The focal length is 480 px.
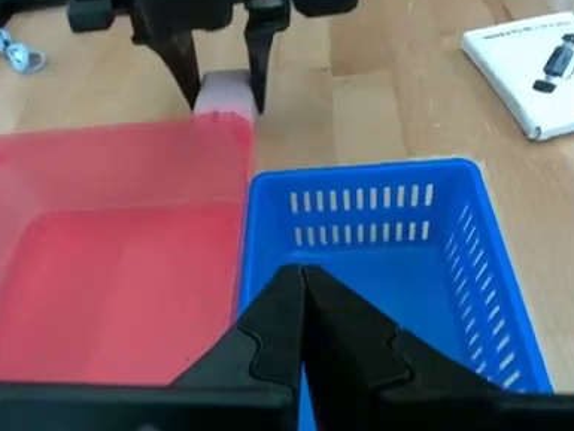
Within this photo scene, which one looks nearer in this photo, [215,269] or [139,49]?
[215,269]

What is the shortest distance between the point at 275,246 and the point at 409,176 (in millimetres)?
81

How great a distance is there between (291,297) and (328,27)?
16.47 inches

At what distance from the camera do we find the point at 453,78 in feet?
1.27

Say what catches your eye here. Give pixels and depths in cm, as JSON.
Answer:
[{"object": "red bin", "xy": [81, 254], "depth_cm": 30.9}]

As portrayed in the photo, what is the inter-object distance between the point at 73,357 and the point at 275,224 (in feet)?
0.45

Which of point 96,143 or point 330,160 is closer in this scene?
point 96,143

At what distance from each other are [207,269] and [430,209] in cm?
13.3

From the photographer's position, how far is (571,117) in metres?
0.33

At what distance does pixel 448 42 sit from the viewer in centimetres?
42.0

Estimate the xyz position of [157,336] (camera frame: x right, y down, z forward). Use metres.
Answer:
(-0.073, 0.068, 0.267)

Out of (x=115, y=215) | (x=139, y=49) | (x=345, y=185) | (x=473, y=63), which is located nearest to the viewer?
(x=345, y=185)

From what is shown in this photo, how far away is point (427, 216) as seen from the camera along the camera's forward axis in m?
0.27

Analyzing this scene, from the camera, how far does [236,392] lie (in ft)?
0.12

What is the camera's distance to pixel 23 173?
309mm

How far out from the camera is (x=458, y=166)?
0.25 meters

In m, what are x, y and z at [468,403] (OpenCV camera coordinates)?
(0.014, 0.015, 0.040)

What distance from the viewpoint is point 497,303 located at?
21.4 cm
